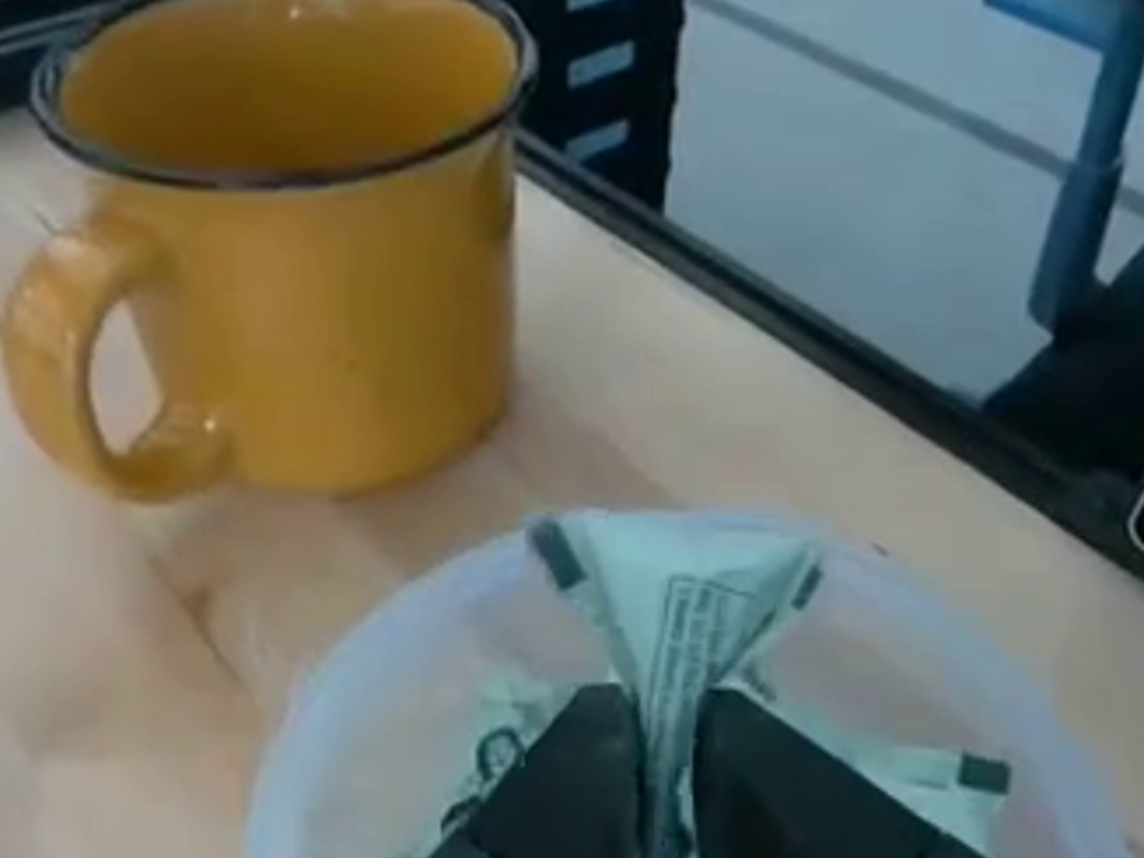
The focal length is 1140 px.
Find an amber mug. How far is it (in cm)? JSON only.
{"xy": [285, 106], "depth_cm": 29.5}
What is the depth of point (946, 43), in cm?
217.6
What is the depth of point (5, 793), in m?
0.233
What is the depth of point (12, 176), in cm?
39.5
